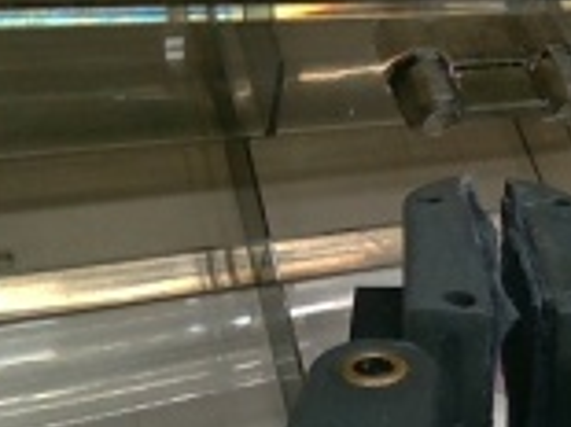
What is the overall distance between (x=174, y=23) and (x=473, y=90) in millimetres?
49

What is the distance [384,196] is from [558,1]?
66mm

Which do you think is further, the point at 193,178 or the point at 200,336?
the point at 193,178

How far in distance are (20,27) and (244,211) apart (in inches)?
2.81

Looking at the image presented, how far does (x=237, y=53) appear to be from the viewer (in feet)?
0.40

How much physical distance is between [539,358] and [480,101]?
6.4 cm

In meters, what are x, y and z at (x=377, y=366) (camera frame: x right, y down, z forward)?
(0.009, 0.014, 0.073)

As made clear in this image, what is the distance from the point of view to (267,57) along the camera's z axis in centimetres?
12.5

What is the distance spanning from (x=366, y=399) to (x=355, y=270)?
10.2cm

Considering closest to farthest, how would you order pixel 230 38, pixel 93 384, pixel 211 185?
pixel 230 38, pixel 93 384, pixel 211 185

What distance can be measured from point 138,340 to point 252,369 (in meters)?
0.02

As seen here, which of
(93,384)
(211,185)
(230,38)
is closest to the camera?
(230,38)

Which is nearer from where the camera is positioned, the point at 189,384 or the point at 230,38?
the point at 230,38

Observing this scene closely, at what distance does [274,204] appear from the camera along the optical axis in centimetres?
17.6

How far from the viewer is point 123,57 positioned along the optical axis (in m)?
0.12

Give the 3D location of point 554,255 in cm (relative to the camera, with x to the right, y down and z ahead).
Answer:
(2.9, 0.5, 8.4)

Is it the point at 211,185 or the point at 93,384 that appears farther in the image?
the point at 211,185

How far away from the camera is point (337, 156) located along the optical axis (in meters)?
0.18

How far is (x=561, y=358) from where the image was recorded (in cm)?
7.6

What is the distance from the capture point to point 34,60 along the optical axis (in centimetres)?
11.7

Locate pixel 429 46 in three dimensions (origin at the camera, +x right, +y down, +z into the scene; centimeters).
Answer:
(2.3, -2.7, 12.9)

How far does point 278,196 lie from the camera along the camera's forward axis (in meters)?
0.18

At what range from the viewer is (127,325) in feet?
0.52
